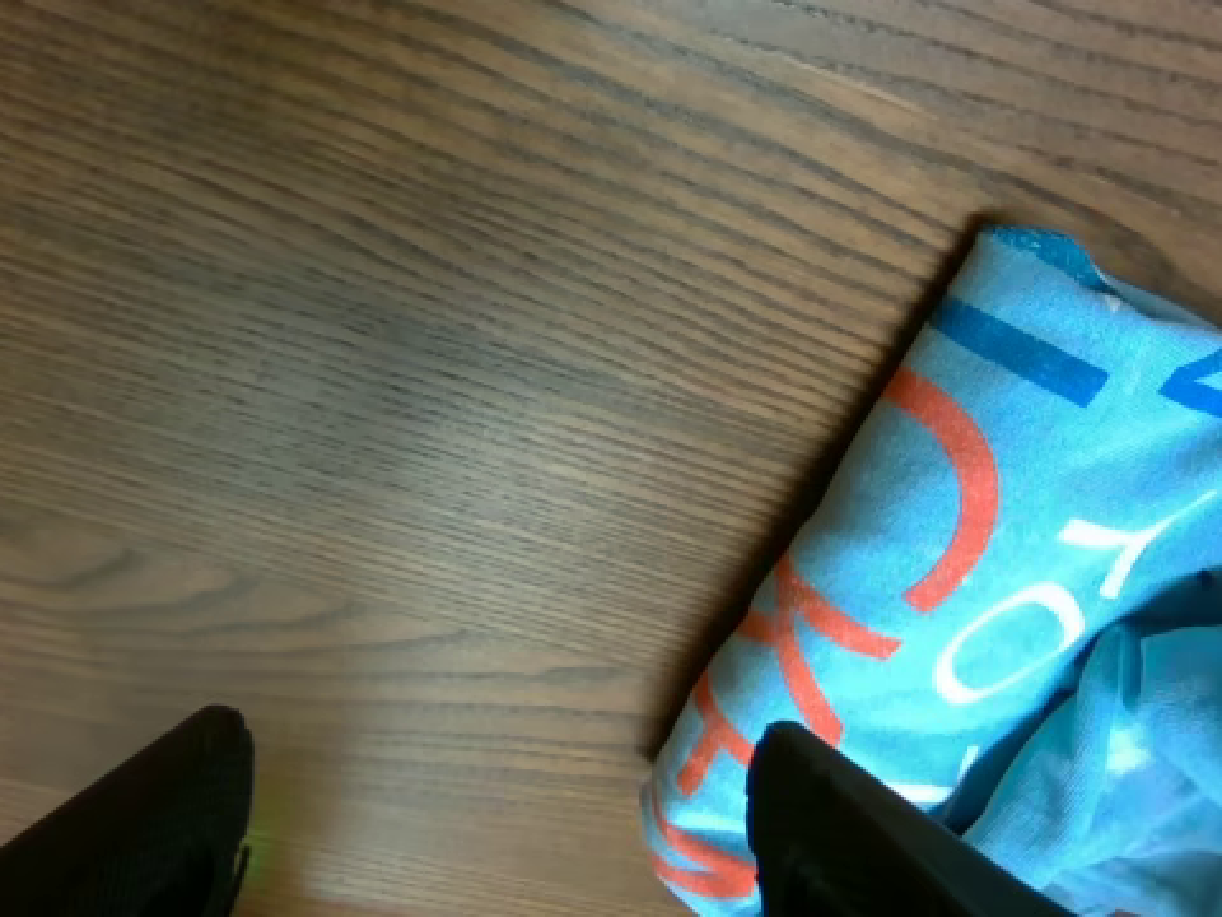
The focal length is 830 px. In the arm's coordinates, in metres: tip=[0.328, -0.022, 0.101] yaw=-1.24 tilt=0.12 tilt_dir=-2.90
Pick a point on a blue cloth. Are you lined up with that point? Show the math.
Blue cloth: pixel (1032, 622)
Where the gripper would land: (508, 346)
Gap right in the picture ≈ 0.119 m
Gap up in the picture ≈ -0.050 m
Picture right, in the arm's axes = (cos(yaw), sin(yaw)) = (cos(-1.24), sin(-1.24)) = (0.325, -0.946)
Picture up, in the arm's axes = (-sin(yaw), cos(yaw)) = (0.946, 0.325)
Move = gap right · picture right + gap up · picture up = 0.119 · (0.325, -0.946) + (-0.050) · (0.946, 0.325) = (-0.009, -0.129) m
Target = tip + move = (0.328, -0.022) + (-0.009, -0.129) = (0.319, -0.151) m
Length of the move = √((-0.009)² + (-0.129)²) = 0.129 m
Lined up (within 0.02 m)? 0.129 ≥ 0.02, so no
